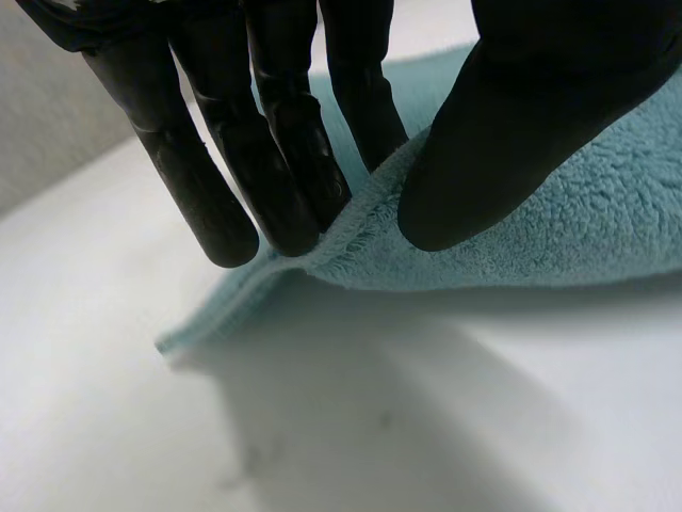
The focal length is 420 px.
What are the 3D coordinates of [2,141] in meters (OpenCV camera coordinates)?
(-0.429, -0.149, 0.524)

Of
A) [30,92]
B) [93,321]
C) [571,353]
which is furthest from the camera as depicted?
[30,92]

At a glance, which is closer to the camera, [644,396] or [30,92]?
[644,396]

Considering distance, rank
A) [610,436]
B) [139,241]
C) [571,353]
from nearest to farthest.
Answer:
[610,436] → [571,353] → [139,241]

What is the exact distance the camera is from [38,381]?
30.7 cm

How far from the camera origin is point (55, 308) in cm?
36.0

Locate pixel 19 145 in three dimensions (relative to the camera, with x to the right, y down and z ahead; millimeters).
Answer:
(-416, -147, 534)

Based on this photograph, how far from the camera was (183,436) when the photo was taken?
23.7 cm

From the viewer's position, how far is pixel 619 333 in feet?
0.646

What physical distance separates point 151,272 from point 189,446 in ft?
0.551

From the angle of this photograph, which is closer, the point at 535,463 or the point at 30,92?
the point at 535,463

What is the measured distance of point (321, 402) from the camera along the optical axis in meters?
0.223

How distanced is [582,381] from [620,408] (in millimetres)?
17

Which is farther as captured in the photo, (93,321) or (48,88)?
(48,88)

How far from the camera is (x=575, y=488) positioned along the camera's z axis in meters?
0.164

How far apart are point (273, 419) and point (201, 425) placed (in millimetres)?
45

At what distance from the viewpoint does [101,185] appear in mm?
506

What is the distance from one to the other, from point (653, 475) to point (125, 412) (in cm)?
27.7

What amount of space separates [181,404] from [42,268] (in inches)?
10.59

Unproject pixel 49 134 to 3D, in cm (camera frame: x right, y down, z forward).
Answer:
(-38.5, -16.4, 54.6)

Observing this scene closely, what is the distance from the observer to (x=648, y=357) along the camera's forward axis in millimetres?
187

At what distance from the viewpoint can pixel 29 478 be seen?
0.821 ft

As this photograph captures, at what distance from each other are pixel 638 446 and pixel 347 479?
12.3 cm
